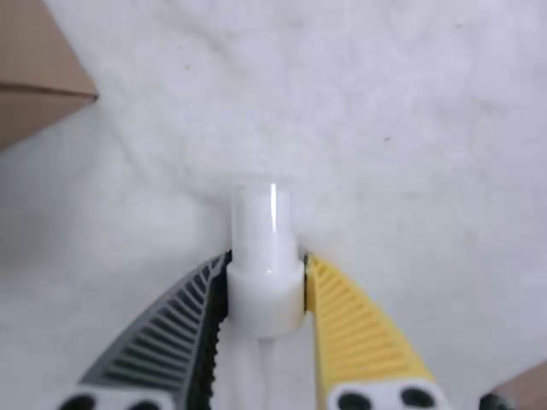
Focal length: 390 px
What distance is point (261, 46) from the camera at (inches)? Roughly 5.3 inches
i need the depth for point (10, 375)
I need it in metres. Roughly 0.166 metres
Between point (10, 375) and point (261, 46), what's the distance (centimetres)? Roughly 17.2 centimetres
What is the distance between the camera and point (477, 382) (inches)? Roughly 6.3 inches
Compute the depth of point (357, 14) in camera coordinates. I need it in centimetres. Roughly 13.3 centimetres
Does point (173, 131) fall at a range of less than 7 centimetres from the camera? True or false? False
